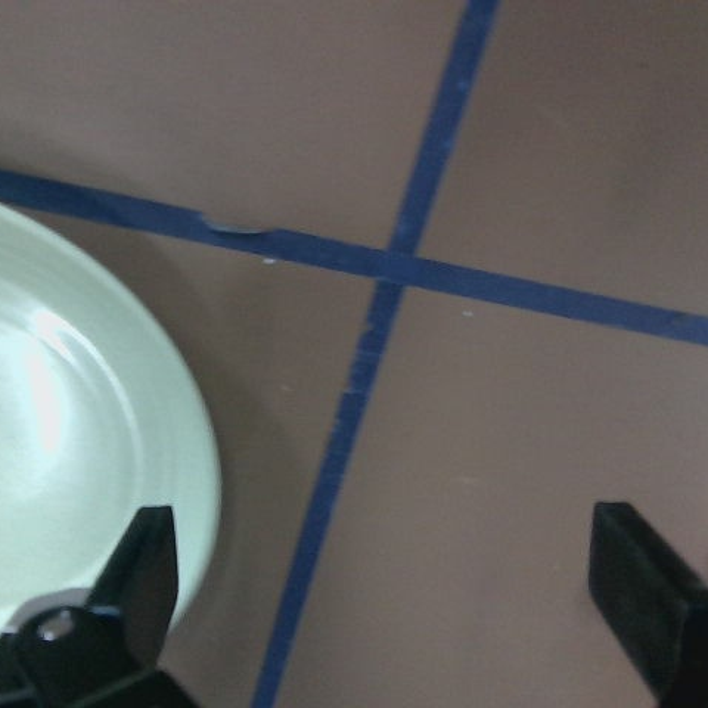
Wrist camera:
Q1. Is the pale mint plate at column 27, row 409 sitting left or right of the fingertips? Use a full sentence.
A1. To reach the pale mint plate at column 27, row 409, the hand has to go left.

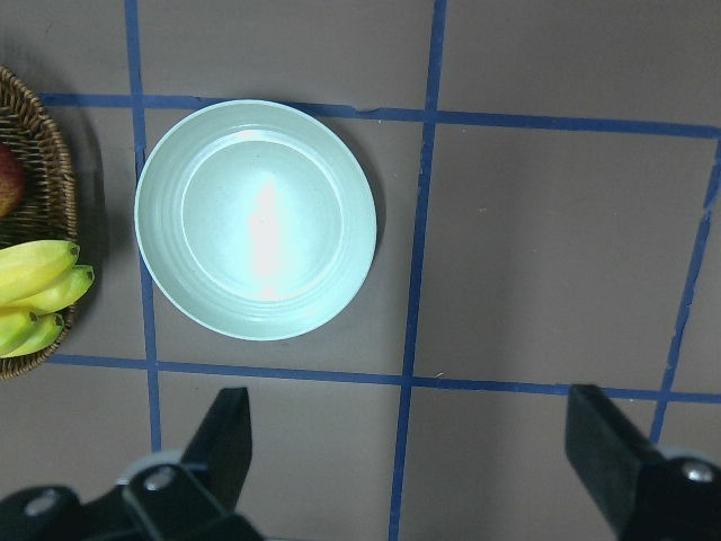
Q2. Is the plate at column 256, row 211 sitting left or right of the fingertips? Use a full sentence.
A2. To reach the plate at column 256, row 211, the hand has to go left.

